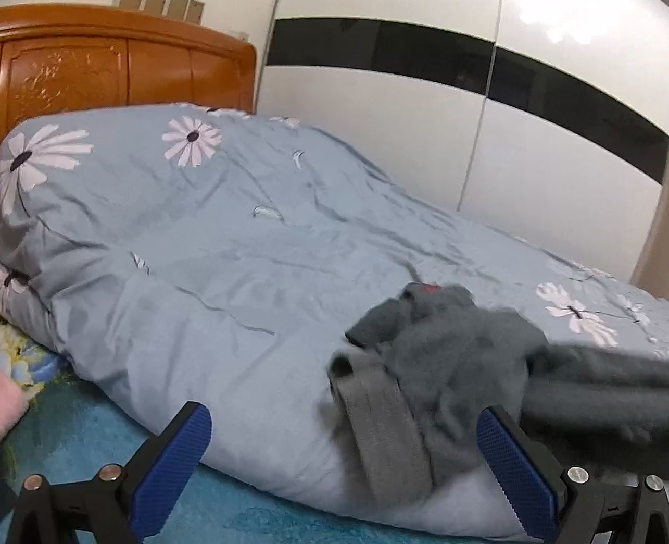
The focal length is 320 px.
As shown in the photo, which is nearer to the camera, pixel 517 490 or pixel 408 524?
pixel 517 490

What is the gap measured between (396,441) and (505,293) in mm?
494

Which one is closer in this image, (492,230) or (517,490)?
(517,490)

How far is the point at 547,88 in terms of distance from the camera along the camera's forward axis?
3.562 ft

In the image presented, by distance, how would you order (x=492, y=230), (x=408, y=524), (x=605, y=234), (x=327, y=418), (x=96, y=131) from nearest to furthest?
(x=408, y=524)
(x=327, y=418)
(x=96, y=131)
(x=492, y=230)
(x=605, y=234)

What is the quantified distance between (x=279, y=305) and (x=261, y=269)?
0.113 m

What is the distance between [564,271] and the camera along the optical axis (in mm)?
791

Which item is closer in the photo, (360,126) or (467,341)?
(467,341)

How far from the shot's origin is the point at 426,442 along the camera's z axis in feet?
0.569

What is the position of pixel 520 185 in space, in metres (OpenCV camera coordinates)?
(0.871, -0.438, 1.306)

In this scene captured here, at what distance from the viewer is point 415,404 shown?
0.624ft

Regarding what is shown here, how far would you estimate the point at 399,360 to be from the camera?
0.710ft

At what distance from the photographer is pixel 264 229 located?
656mm

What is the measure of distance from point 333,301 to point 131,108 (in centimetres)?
59.8

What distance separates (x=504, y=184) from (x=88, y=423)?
1624mm

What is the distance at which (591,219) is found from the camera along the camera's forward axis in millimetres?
1221

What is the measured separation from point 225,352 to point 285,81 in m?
1.637

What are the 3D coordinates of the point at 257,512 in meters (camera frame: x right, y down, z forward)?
(-0.060, 0.179, 0.188)

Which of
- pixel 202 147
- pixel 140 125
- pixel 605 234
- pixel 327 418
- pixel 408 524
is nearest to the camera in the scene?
pixel 408 524

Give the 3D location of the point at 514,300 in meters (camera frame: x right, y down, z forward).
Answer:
(0.342, 0.046, 0.541)

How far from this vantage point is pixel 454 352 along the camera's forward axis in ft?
0.676

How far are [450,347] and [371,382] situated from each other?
0.061 m

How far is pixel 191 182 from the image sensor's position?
1.872 ft
